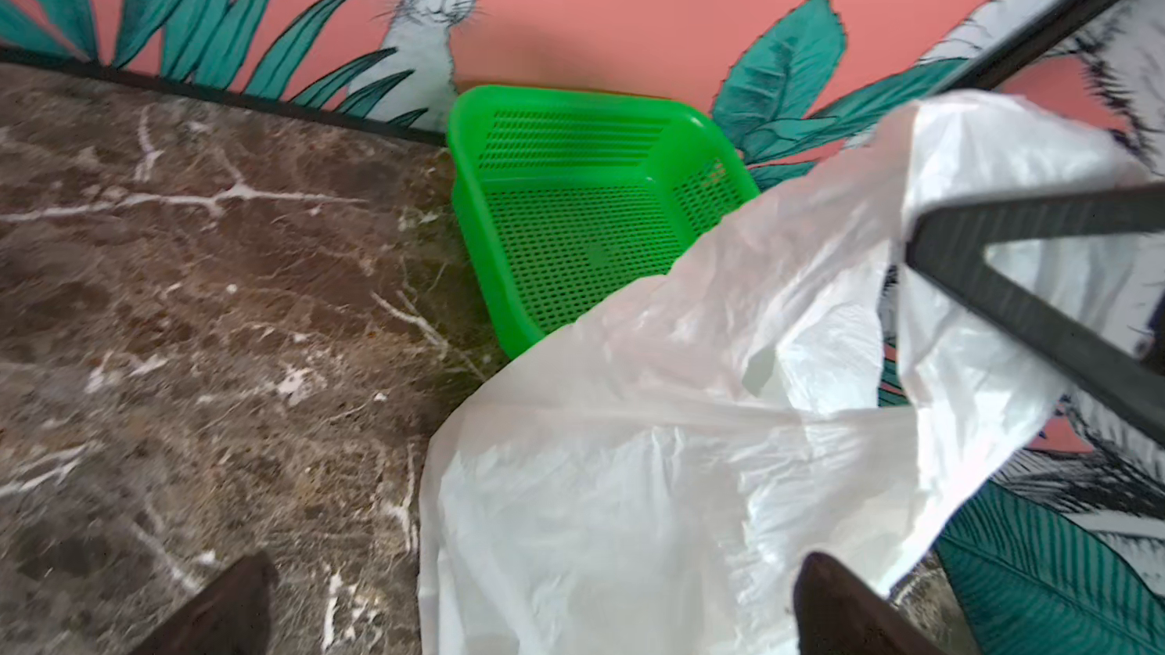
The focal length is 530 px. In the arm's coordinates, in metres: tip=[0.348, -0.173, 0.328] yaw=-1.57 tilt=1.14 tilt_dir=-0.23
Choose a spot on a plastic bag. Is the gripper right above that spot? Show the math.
Plastic bag: at (681, 444)
Where the gripper would land: (299, 646)
Offset right in the picture ≈ 0.093 m
Offset up in the picture ≈ 0.053 m
Picture right, in the arm's axes = (cos(yaw), sin(yaw)) = (cos(-1.57), sin(-1.57)) = (0.001, -1.000)
Picture up, in the arm's axes = (-sin(yaw), cos(yaw)) = (1.000, 0.001)
Move = offset right · picture right + offset up · picture up = 0.093 · (0.001, -1.000) + 0.053 · (1.000, 0.001) = (0.053, -0.093) m
Target = tip + move = (0.348, -0.173) + (0.053, -0.093) = (0.401, -0.266) m
Length of the move = √(0.053² + (-0.093)²) = 0.107 m
Lined up (within 0.02 m)? 0.107 ≥ 0.02, so no
